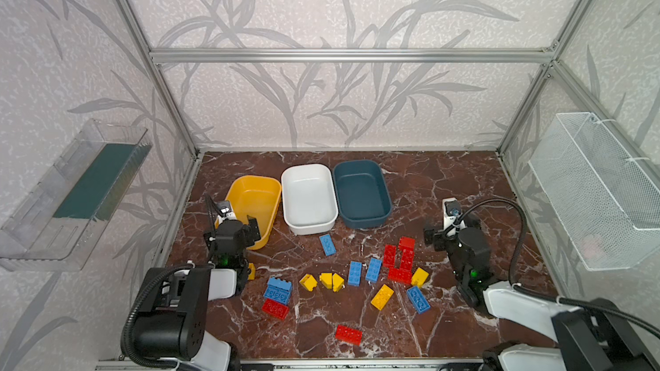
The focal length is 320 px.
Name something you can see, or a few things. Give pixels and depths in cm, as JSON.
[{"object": "red lego cluster", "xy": [402, 274], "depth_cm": 90.2}, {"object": "yellow long lego", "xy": [384, 294], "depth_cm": 87.0}, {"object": "red lego", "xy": [277, 309], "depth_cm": 83.8}, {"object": "red lego", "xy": [343, 333], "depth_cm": 80.5}, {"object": "yellow sloped lego pair", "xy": [331, 281], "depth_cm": 87.7}, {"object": "blue stacked lego", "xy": [277, 290], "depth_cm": 87.5}]
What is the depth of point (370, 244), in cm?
98.2
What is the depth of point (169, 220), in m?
1.091
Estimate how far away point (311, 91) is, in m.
1.083
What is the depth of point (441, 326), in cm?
83.5
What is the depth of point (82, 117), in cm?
73.8
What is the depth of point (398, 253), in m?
0.962
